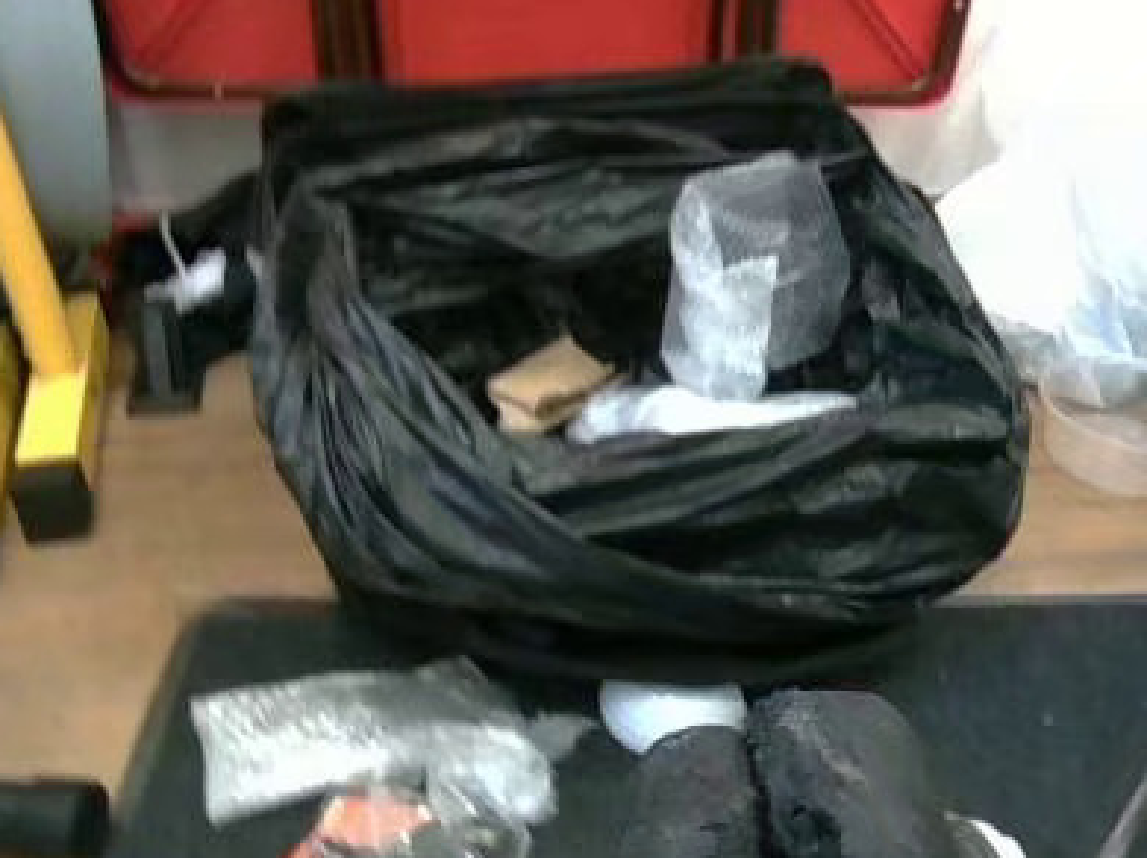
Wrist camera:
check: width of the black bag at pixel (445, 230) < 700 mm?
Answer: Yes
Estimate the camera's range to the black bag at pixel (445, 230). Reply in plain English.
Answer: The depth is 815 mm.
